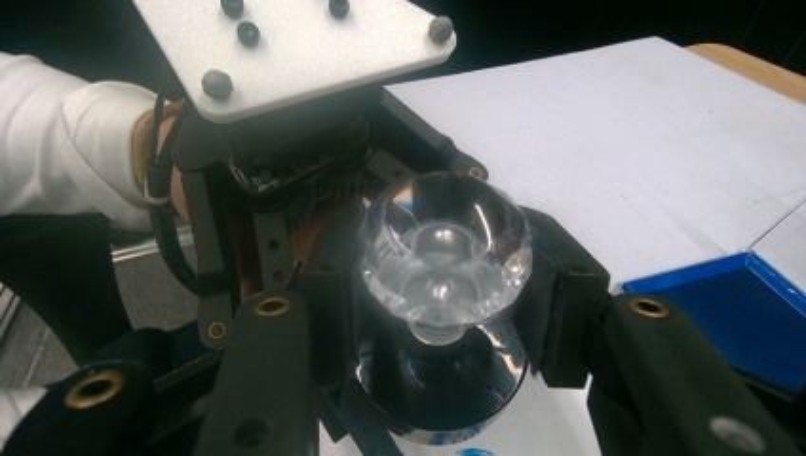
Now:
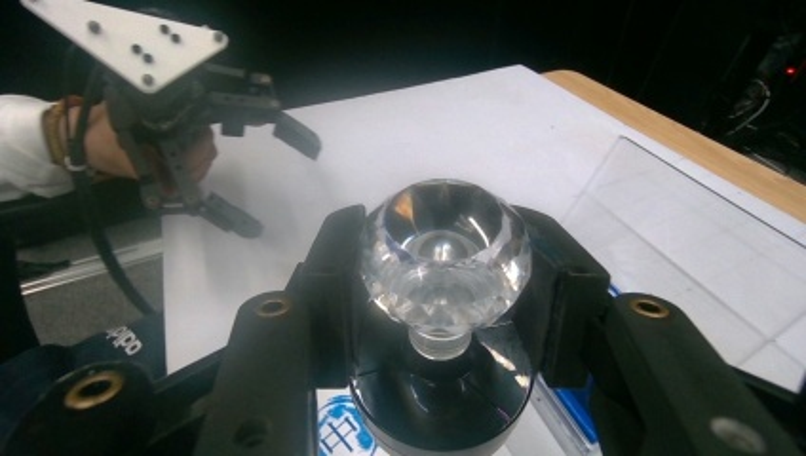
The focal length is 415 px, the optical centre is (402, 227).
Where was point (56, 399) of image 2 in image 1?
on the gripper
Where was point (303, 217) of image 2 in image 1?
hidden
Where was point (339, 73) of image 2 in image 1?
hidden
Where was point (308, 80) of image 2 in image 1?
hidden
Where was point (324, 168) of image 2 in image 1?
hidden
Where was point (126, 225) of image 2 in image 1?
hidden
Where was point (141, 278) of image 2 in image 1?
hidden
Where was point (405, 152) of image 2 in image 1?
[526, 137]
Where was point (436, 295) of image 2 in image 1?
moved
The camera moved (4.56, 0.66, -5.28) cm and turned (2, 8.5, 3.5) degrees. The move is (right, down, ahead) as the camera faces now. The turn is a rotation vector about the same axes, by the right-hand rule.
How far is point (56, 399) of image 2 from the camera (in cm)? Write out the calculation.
Same point in image 1: it moves with the camera, so can't triangulate
Depth ≈ 5.3 cm
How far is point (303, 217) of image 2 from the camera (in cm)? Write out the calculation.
Same point in image 1: hidden, so can't triangulate
Depth ≈ 35.2 cm
